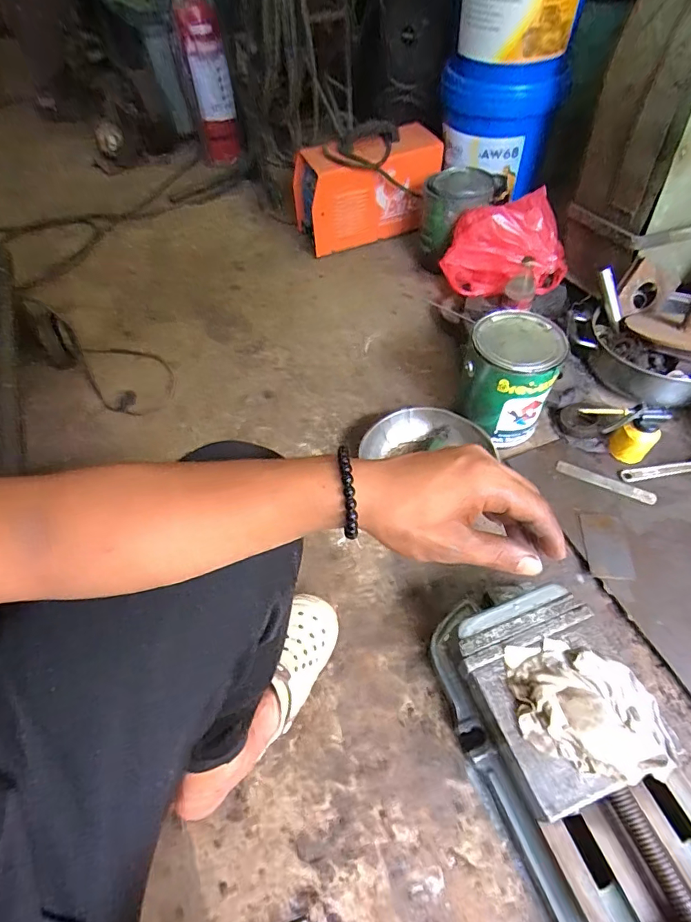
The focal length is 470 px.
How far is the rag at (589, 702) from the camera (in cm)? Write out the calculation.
Edge pixels: (506, 680), (676, 748)
True size ~ 21.1 cm
Size in the image = sqrt((676 - 506)**2 + (748 - 680)**2) = 183 px
Distance from the camera = focal length * true size / size in the image = 470 * 21.1 / 183 = 54.2 cm
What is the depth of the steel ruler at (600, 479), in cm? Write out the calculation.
Edge pixels: (555, 465), (656, 501)
True size ~ 19.0 cm
Size in the image = sqrt((656 - 555)**2 + (501 - 465)**2) = 107 px
Distance from the camera = focal length * true size / size in the image = 470 * 19.0 / 107 = 83.5 cm
